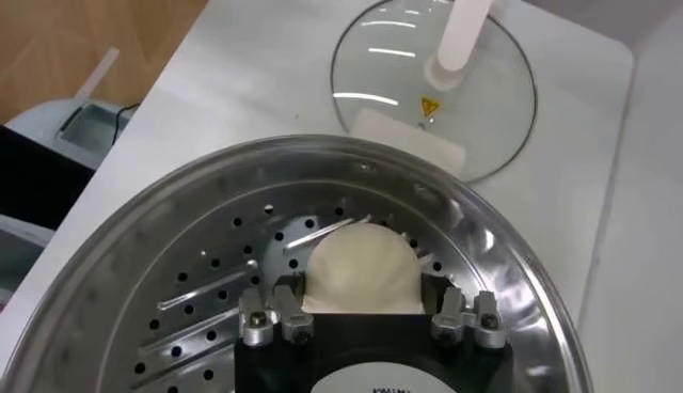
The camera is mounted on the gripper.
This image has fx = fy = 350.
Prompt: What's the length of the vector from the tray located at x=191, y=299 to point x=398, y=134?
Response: 7.2 inches.

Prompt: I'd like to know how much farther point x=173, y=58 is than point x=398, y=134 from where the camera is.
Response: 8.7 inches.

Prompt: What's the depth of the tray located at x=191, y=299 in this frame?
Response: 9.6 inches.

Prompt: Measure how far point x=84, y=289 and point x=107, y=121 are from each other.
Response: 40.1 inches.

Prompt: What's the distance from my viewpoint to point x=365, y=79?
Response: 18.3 inches.

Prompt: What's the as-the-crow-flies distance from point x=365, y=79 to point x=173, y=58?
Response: 10.0 inches.

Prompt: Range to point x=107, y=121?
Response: 39.4 inches.

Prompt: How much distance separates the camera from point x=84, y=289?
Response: 7.4 inches.

